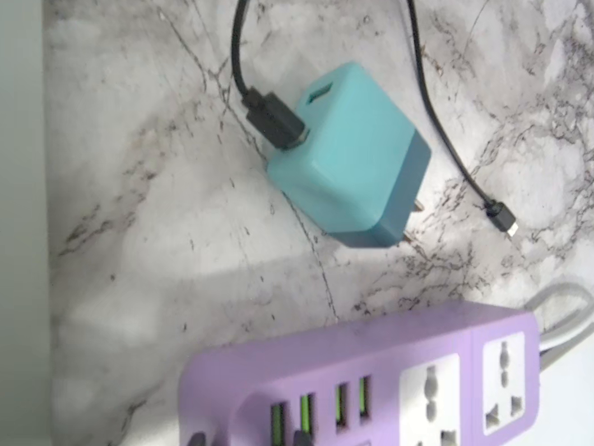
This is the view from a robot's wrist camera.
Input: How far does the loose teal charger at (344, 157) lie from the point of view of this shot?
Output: It's roughly 108 mm from the lens.
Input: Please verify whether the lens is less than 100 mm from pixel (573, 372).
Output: No.
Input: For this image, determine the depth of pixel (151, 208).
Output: 94 mm from the camera.
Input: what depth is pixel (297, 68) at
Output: Depth: 126 mm.
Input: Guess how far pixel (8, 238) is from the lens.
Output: Maybe 64 mm.
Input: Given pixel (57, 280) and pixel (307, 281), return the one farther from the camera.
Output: Looks like pixel (307, 281).
